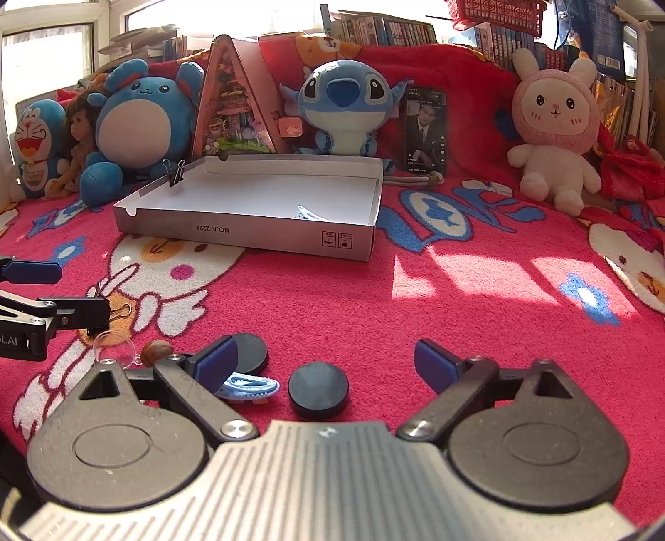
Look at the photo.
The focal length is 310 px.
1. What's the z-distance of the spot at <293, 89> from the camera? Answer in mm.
Looks like 495mm.
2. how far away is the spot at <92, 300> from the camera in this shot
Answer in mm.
151mm or so.
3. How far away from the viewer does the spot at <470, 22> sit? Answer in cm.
Somewhere near 41.9cm.
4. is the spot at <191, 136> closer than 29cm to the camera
no
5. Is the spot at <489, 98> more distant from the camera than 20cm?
yes
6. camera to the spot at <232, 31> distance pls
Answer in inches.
The spot at <232, 31> sits about 25.0in away.
